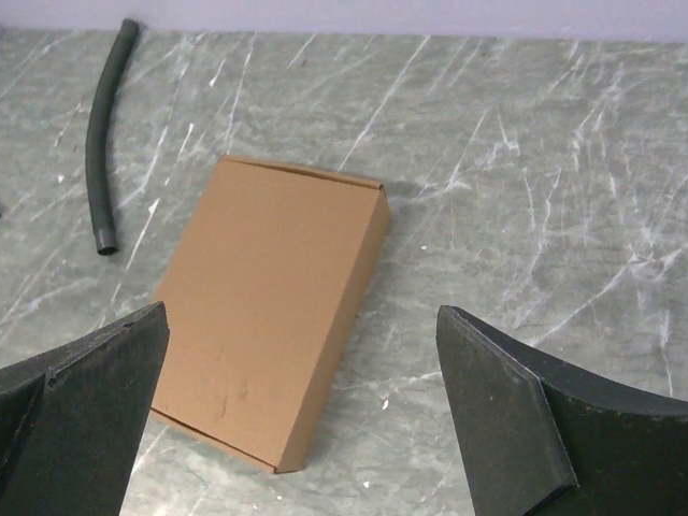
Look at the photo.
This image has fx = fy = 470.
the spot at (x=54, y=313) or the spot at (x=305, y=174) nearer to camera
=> spot at (x=305, y=174)
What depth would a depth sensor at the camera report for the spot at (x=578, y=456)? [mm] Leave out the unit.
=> 70
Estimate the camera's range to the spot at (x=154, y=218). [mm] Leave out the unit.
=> 563
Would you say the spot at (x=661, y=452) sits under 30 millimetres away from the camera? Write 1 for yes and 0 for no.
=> 0
